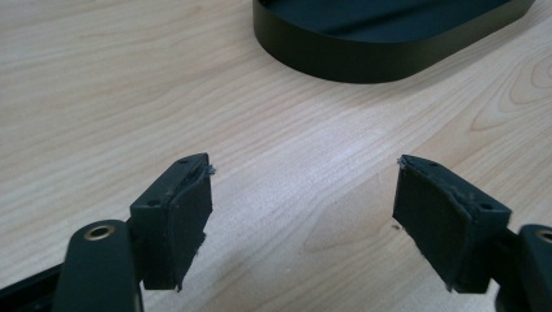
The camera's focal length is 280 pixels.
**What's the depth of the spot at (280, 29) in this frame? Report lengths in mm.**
187 millimetres.

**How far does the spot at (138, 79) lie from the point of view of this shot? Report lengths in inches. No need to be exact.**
7 inches.

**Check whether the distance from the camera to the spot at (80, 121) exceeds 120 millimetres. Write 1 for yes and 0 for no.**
1

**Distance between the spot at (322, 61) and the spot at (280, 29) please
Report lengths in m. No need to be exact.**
0.04 metres.

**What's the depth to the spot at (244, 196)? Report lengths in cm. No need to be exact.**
14 centimetres.

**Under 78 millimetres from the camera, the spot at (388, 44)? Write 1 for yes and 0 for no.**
0

